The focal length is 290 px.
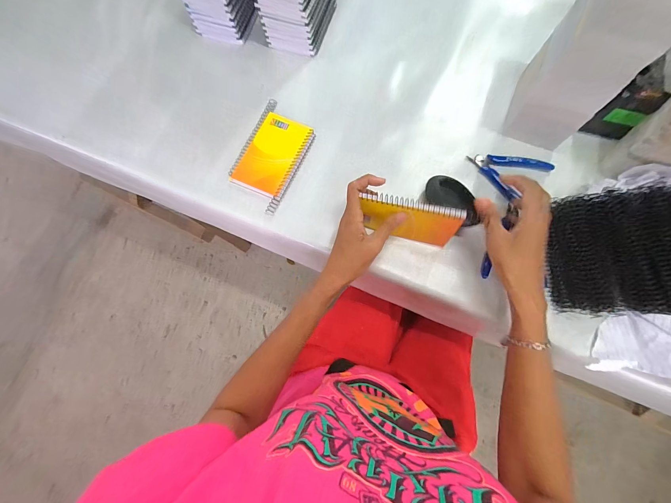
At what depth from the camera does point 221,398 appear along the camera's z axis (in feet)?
1.126

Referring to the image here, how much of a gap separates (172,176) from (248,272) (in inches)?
29.02

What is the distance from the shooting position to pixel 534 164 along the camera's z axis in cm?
42.9

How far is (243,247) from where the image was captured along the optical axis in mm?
1176

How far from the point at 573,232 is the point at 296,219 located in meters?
0.384

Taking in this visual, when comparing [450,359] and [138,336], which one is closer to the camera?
[450,359]

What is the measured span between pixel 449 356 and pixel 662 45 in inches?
19.74

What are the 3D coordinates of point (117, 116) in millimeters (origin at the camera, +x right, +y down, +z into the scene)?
(-359, -222, 476)

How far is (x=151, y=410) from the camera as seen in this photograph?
104.1 centimetres

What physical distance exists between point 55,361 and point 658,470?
81.82 inches

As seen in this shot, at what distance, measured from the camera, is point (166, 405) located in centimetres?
104.7

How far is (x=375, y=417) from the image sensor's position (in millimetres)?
281

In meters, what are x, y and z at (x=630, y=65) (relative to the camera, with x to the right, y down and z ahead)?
(0.327, -0.206, 0.320)

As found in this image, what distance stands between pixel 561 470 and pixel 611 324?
203 millimetres

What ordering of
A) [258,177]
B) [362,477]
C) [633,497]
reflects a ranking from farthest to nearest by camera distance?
[633,497] > [258,177] > [362,477]

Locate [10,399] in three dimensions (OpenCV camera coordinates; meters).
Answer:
(-1.137, 0.518, 1.010)

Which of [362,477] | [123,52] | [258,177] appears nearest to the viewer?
[362,477]

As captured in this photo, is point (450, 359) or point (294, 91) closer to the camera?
point (294, 91)

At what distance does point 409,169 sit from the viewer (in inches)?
17.70

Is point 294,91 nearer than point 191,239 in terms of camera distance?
Yes

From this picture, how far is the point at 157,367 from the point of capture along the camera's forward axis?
1075 mm

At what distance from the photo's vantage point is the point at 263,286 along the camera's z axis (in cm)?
116.1

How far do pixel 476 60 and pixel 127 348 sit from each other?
54.14 inches
